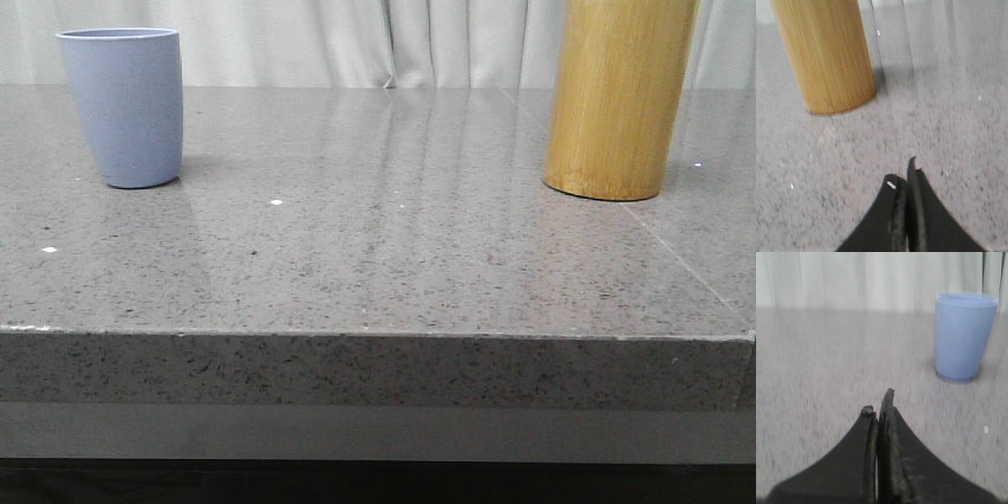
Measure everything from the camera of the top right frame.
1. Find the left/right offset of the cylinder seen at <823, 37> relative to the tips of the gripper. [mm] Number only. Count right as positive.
-72
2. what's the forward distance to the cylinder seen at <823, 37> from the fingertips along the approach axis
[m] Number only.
0.201
